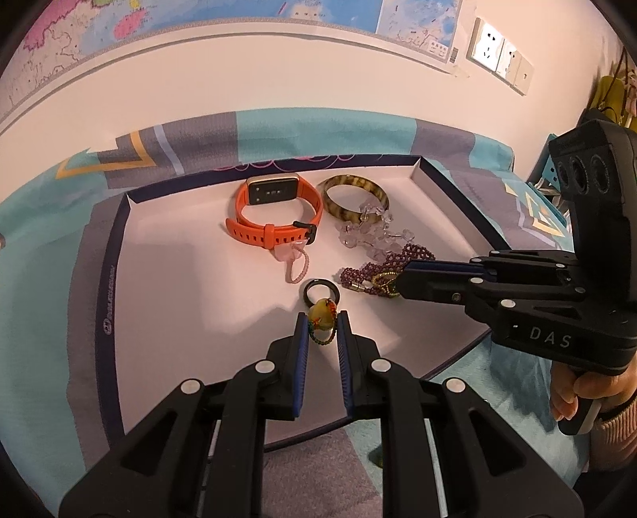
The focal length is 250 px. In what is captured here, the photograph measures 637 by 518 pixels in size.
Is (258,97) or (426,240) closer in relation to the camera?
(426,240)

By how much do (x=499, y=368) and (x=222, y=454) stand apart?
18.4 centimetres

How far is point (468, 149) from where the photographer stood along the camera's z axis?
37.9cm

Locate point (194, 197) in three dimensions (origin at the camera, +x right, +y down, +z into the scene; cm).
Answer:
(-10.4, -4.9, 17.7)

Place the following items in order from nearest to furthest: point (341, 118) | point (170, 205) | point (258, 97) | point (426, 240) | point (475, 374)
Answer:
point (475, 374) → point (170, 205) → point (426, 240) → point (258, 97) → point (341, 118)

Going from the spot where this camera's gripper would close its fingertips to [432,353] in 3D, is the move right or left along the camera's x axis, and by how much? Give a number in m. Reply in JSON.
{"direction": "right", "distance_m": 0.071}

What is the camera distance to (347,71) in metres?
0.235

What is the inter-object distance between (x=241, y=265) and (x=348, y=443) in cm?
12.7

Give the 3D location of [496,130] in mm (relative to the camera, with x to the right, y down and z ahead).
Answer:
(392, -284, 389)

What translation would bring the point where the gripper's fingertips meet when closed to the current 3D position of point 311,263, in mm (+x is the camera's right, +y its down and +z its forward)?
(-6, -30, 35)

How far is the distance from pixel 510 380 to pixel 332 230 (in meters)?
0.189

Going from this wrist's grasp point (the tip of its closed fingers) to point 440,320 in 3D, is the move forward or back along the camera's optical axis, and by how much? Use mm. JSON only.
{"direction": "forward", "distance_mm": 22}

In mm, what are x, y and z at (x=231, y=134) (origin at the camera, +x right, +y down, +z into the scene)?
(-97, -133, 231)

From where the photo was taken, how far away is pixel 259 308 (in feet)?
0.458

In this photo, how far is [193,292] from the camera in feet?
0.451

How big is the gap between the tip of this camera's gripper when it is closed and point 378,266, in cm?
6.3

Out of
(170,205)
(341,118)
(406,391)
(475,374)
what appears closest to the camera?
(406,391)

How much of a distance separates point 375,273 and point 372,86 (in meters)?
0.255

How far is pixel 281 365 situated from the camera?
0.273 feet

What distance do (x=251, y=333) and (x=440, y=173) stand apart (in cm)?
23.7

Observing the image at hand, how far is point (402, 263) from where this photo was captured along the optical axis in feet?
0.545

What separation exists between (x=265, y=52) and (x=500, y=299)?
293mm

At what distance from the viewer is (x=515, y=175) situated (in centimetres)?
39.9

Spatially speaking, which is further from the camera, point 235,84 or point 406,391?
point 235,84

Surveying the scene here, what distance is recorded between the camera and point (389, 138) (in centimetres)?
30.9

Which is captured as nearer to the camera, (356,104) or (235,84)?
(235,84)

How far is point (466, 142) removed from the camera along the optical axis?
36.4 cm
